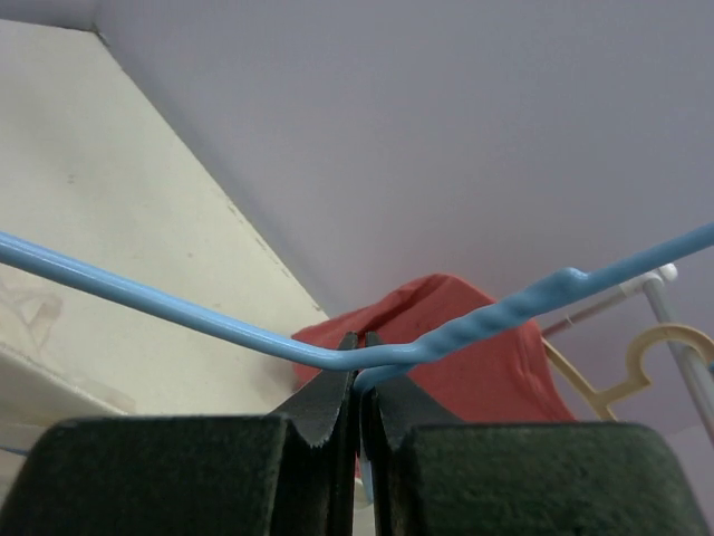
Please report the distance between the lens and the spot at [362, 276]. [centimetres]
78.2cm
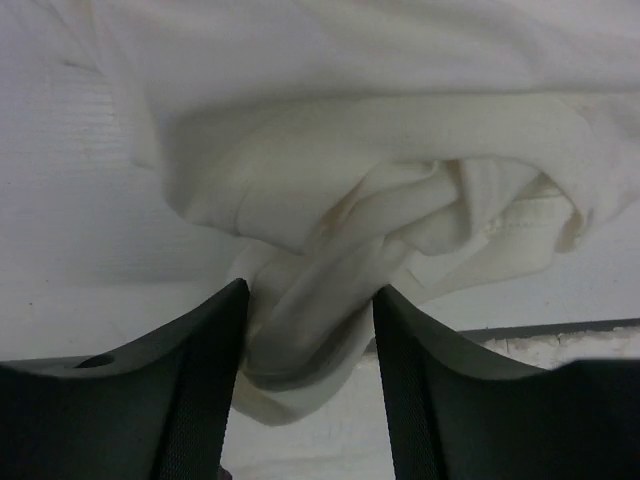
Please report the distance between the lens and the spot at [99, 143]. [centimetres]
13.8cm
